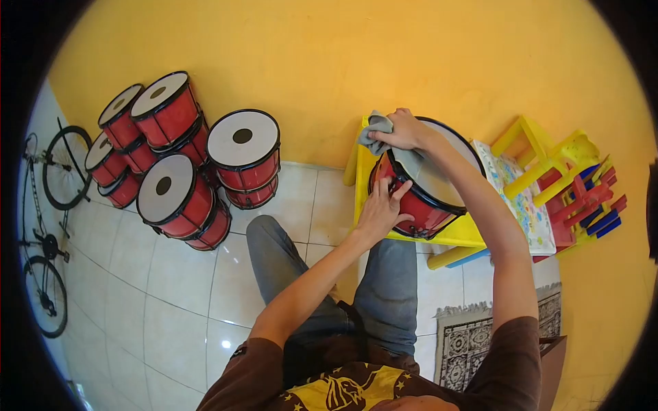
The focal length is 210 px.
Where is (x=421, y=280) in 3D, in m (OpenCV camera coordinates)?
(0.371, 0.319, 0.891)

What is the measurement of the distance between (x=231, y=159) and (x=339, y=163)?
1.878 feet

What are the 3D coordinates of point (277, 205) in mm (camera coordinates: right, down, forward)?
(-302, -28, 977)

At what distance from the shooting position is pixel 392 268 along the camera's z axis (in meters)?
0.526

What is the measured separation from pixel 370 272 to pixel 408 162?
1.107 feet

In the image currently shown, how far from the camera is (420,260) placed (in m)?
0.923

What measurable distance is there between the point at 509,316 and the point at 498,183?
26.64 inches

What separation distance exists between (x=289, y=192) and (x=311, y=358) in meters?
0.771

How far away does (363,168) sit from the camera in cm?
60.5

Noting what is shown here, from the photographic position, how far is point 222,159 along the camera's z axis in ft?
1.898

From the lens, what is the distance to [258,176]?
2.398ft

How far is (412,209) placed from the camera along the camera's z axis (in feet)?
1.503

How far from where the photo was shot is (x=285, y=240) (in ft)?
1.944

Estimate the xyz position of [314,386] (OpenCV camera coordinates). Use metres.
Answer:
(-0.040, 0.263, 0.234)

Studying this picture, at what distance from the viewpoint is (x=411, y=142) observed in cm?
36.5

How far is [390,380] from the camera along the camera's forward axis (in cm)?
23.1
